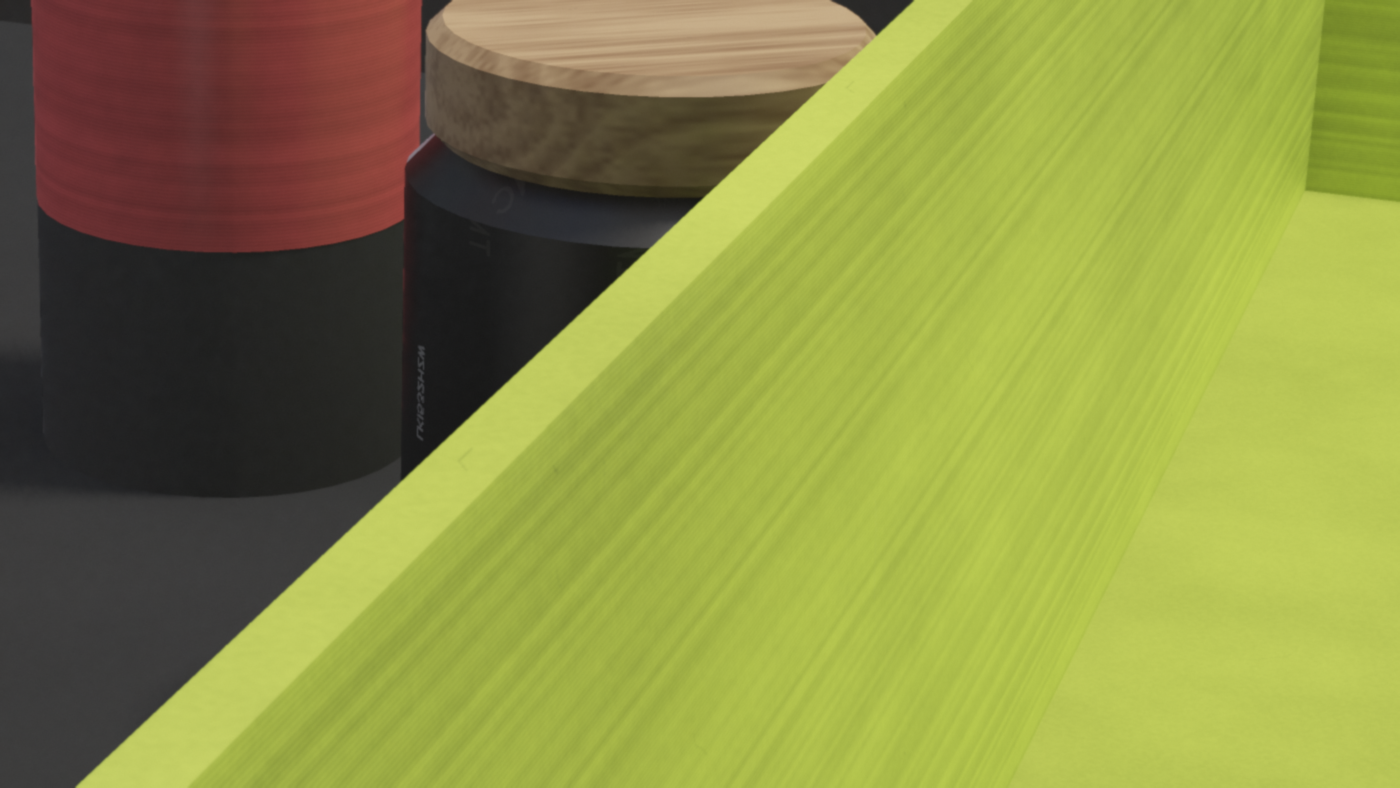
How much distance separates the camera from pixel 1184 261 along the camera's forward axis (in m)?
0.552

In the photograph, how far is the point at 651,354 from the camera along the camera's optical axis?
265mm

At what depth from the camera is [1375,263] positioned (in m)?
0.672

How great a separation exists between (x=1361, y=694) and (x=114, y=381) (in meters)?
0.195

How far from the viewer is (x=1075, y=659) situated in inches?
19.46

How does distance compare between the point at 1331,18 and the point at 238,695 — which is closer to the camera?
the point at 238,695

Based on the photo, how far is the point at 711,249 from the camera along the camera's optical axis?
281mm

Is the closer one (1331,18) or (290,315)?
(290,315)

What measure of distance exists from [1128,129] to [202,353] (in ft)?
0.491

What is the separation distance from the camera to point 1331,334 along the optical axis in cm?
63.2

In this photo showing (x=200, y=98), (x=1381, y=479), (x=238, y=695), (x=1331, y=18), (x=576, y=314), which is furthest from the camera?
(x=1331, y=18)

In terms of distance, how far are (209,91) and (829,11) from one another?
115 millimetres

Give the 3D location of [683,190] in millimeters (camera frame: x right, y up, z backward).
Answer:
(-2, 24, -421)

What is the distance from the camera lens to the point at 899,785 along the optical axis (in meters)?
0.384

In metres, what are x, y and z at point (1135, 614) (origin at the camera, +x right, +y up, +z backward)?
(0.063, -0.032, -0.510)

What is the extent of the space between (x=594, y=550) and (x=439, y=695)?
3.2cm

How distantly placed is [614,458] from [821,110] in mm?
71

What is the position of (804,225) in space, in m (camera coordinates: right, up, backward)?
(0.009, 0.015, -0.306)

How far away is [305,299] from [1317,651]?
0.161 meters

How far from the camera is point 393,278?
55.1 cm

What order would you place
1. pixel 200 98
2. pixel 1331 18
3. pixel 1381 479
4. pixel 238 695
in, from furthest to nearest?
pixel 1331 18, pixel 1381 479, pixel 200 98, pixel 238 695

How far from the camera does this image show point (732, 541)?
0.297m
